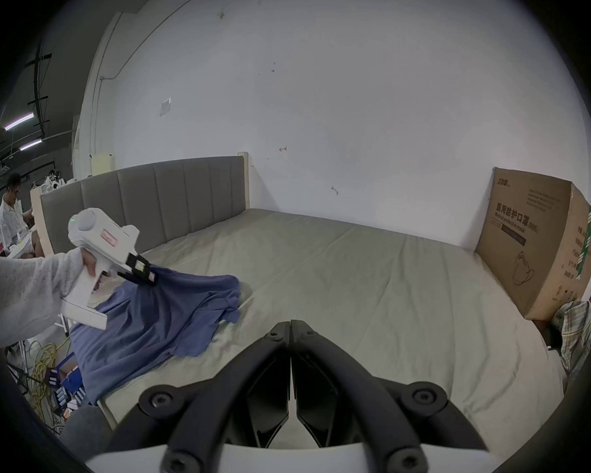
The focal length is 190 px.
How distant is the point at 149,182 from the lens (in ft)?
1.906

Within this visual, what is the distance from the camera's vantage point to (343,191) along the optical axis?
1005mm

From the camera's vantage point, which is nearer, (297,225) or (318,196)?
(297,225)

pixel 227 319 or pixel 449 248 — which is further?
pixel 449 248

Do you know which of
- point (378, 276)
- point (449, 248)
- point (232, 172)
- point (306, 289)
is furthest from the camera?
point (232, 172)

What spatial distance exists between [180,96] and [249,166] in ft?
3.650

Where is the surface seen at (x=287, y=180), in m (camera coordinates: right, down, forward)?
(-0.046, -0.345, 1.116)

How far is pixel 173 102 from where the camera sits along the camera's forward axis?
48.64 inches

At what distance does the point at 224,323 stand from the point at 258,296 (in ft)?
0.381

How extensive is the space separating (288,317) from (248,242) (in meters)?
0.418

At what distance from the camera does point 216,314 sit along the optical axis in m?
0.352

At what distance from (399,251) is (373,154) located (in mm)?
524

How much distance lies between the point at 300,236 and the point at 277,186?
49.7cm

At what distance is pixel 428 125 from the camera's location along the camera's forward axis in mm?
683

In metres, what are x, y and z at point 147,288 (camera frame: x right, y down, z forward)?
(-0.301, 0.104, 0.291)

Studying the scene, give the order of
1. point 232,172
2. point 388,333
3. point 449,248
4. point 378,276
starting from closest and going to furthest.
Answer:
point 388,333 < point 378,276 < point 449,248 < point 232,172

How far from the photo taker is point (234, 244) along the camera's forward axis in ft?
2.337

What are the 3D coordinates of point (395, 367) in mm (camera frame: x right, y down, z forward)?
(187, 240, 255)

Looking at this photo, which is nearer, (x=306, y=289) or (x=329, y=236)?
(x=306, y=289)

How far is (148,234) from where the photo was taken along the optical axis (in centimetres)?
61.7

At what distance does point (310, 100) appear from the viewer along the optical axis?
877 millimetres

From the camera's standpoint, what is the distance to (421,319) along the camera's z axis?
35.7 cm

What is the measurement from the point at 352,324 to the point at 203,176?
0.909m
